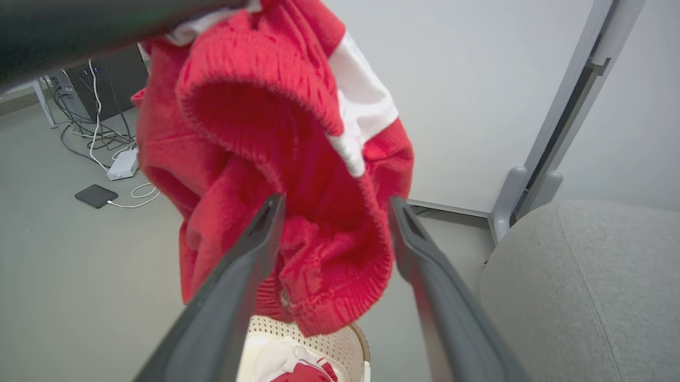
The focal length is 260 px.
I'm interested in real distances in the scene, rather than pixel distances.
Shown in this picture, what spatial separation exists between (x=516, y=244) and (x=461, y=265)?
0.317 meters

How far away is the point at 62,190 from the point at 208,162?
1.390m

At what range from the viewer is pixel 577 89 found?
0.512 meters

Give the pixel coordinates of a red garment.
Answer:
[254, 106]

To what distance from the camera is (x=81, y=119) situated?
1.450 meters

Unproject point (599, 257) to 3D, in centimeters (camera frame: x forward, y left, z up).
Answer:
(28.9, -30.8, -8.1)

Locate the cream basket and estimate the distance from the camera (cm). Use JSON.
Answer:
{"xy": [345, 339], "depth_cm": 44.2}

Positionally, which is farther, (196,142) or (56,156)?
(56,156)

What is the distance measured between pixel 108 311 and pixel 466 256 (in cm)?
92.6

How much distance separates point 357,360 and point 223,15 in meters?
0.465

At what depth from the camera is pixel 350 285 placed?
0.351 feet

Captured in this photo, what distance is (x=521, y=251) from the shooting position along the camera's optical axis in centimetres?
38.2

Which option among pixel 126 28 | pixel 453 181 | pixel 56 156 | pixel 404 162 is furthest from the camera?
pixel 56 156

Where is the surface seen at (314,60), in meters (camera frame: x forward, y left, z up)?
(0.078, 0.007, 0.039)

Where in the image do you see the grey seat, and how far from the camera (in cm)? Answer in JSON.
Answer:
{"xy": [584, 276], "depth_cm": 27.9}

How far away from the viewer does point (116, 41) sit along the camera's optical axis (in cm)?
6.5

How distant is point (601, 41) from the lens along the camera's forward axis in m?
0.457

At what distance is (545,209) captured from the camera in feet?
1.320

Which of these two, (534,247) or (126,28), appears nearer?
(126,28)

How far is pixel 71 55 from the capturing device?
61 millimetres
